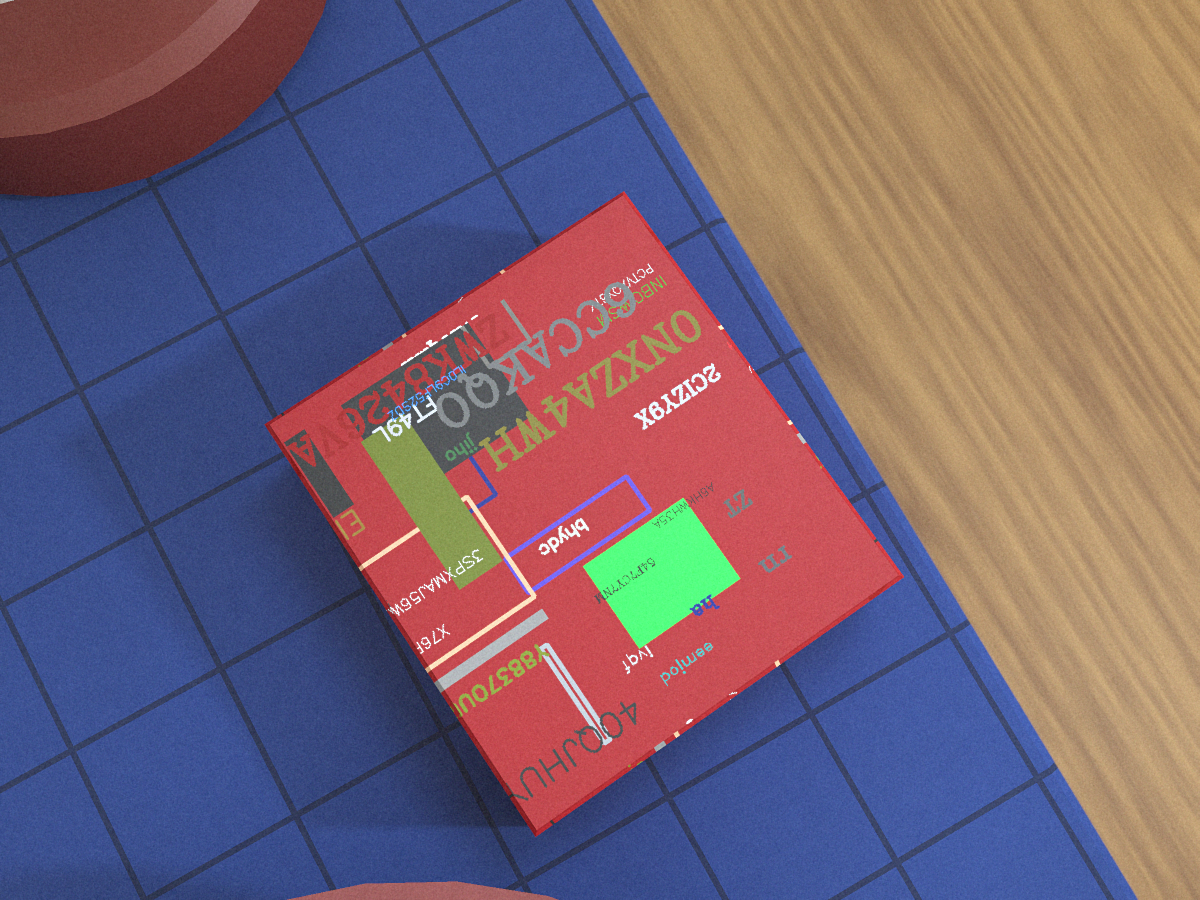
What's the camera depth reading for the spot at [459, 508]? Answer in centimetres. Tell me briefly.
Around 23.9 cm.
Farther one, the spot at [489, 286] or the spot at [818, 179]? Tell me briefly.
My answer is the spot at [818, 179].
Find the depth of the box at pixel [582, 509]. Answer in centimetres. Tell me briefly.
Roughly 24.0 cm from the viewpoint.
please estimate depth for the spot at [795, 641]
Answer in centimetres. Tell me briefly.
Depth: 23.6 cm.
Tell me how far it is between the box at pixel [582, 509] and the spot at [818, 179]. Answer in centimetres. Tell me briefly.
approx 79.8 cm
